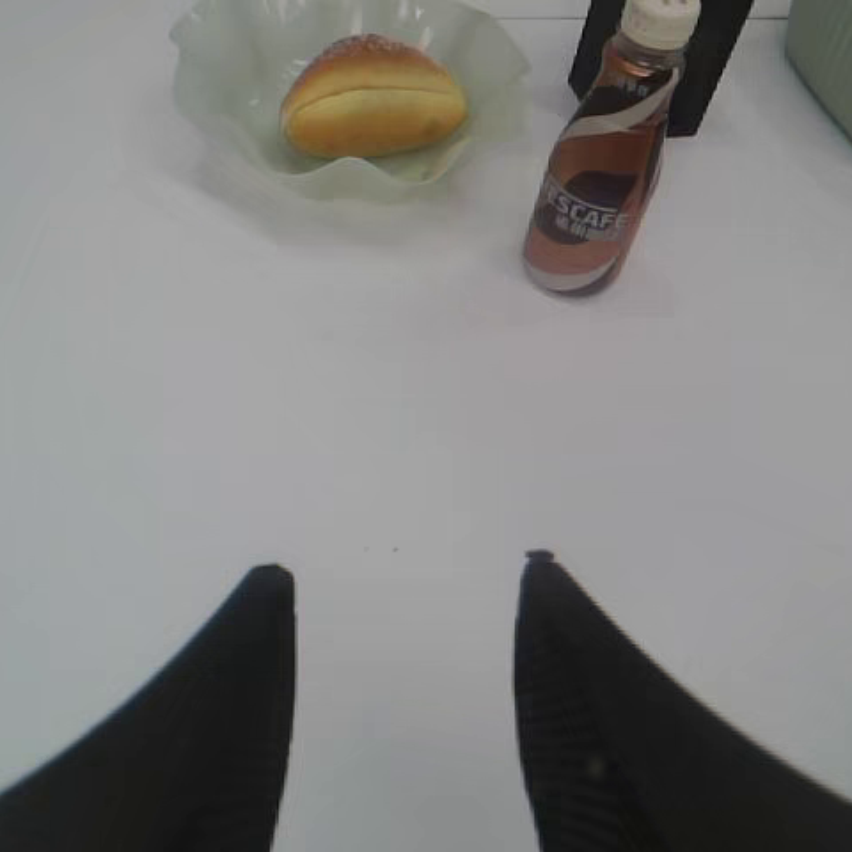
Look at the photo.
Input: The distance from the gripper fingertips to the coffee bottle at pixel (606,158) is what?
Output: 34.5 cm
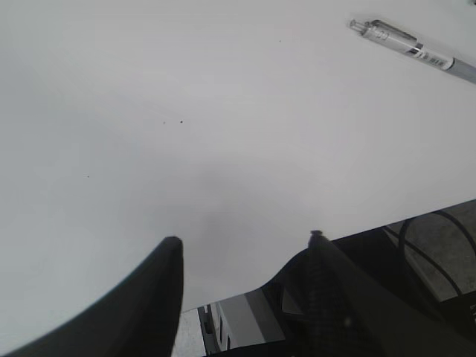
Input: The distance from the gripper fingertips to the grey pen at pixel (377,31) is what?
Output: 24.6 cm
